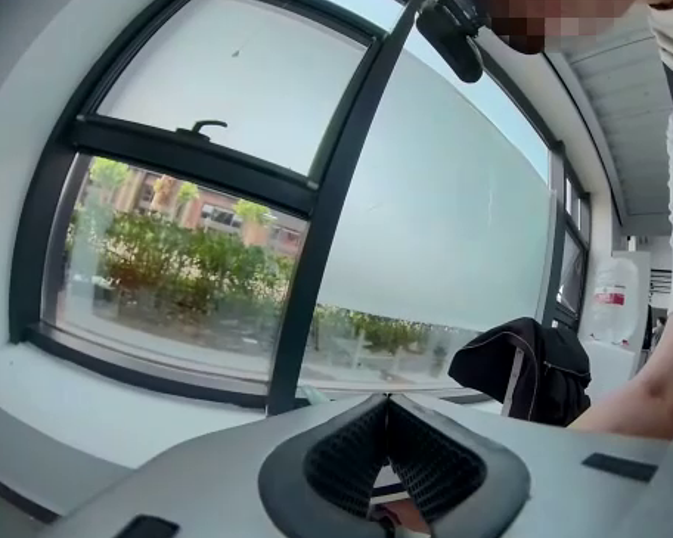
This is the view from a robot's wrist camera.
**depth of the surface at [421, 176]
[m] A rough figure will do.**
0.85 m

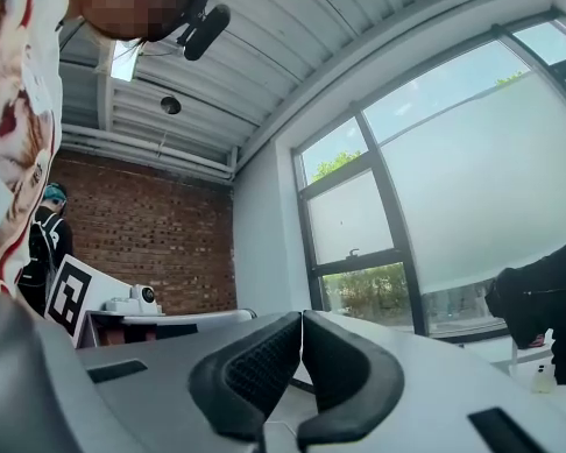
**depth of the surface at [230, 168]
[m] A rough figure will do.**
2.32 m

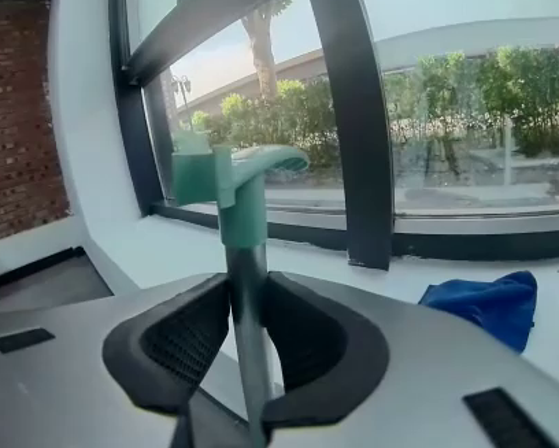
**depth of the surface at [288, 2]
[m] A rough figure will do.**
0.29 m

